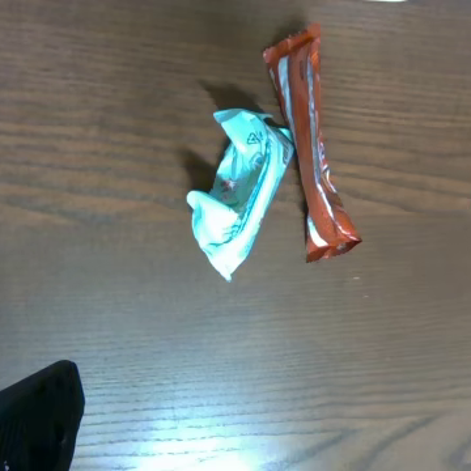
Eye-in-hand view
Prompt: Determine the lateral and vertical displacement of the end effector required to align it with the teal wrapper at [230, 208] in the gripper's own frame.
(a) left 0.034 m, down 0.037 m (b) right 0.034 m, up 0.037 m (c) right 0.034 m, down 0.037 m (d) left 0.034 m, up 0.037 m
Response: (a)

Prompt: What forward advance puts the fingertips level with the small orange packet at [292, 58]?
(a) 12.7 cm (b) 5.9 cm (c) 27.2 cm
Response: (c)

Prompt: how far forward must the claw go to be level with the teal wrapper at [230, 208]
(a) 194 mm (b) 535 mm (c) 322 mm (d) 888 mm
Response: (a)

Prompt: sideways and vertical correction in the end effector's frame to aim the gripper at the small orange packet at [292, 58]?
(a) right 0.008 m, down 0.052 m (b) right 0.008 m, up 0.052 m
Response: (b)

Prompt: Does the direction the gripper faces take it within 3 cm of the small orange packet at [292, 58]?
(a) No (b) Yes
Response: (a)

